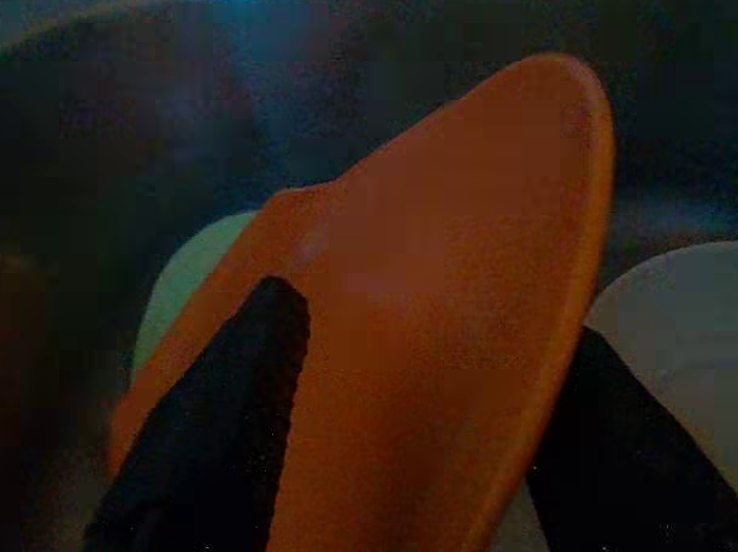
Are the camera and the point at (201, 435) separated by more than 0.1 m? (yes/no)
No.

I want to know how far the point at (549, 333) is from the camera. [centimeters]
6.8 cm.

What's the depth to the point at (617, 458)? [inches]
2.5 in.

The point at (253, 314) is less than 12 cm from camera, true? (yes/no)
Yes.

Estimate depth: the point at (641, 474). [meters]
0.061 m.

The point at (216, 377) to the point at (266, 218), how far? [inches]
7.4 in.

